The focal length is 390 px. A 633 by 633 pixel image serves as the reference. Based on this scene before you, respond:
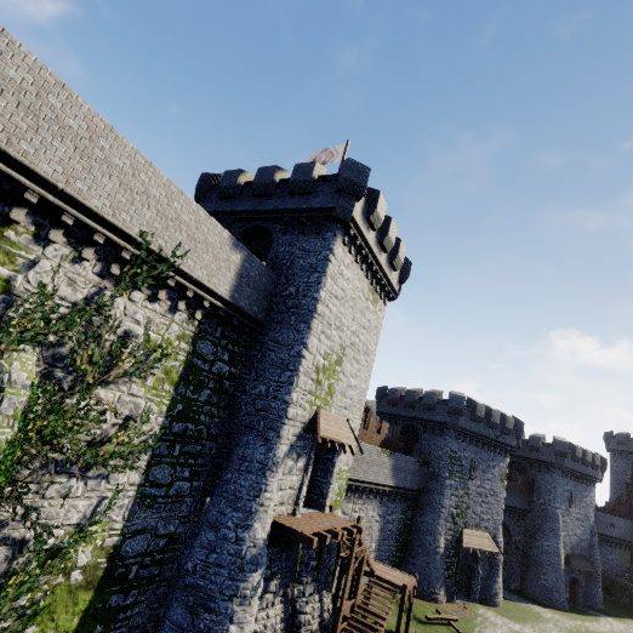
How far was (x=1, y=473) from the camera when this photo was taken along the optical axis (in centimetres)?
962

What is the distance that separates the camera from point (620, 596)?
52907 millimetres

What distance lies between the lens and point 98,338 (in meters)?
12.2

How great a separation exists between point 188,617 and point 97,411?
8663 millimetres

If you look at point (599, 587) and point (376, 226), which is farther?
point (599, 587)

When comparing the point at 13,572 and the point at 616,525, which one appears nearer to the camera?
the point at 13,572

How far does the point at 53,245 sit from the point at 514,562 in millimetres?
54880

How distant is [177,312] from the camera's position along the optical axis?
14.8m

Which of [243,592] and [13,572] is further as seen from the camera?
[243,592]

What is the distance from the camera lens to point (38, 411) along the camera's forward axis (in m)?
10.5

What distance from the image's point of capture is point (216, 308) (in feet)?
53.9

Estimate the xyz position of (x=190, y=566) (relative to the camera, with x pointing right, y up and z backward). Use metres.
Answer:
(-4.80, -9.52, -15.07)

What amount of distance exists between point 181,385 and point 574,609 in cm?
5270

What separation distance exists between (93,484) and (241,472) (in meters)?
5.62

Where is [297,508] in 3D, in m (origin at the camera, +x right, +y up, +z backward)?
(-0.89, -8.88, -18.30)

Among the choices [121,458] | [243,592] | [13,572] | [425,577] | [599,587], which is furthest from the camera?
[599,587]

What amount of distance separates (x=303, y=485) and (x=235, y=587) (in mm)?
5051

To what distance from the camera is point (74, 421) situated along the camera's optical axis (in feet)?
38.7

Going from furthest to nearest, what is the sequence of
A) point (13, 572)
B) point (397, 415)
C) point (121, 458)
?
point (397, 415)
point (121, 458)
point (13, 572)

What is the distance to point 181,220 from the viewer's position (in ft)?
45.4

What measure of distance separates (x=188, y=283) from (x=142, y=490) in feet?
25.5

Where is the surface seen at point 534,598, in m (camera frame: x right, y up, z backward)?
(23.34, -30.21, -43.11)

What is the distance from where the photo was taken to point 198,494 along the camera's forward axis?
16.9 metres
